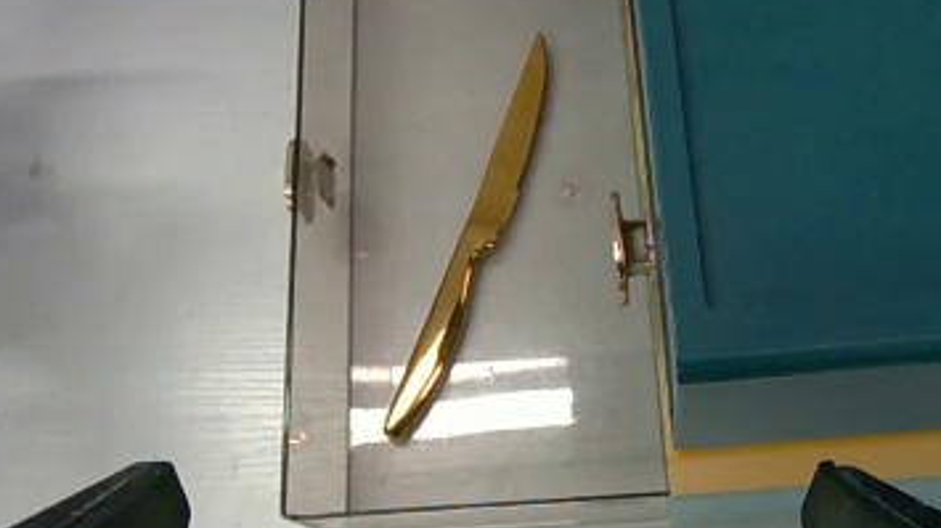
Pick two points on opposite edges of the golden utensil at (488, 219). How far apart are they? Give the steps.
Physical size: about 19.8 cm
Opposite edges: (401, 440), (548, 67)
Size in the image = sqrt((548 - 401)^2 + (440 - 67)^2) = 401 px
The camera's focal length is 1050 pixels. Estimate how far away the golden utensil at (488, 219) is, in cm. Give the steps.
Distance = focal length * physical size / size in the image = 1050 * 19.8 / 401 = 51.8 cm
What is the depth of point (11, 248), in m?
0.540
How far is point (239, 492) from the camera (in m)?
0.480
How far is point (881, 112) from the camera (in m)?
0.241
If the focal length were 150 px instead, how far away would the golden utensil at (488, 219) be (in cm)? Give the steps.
Distance = focal length * physical size / size in the image = 150 * 19.8 / 401 = 7.4 cm
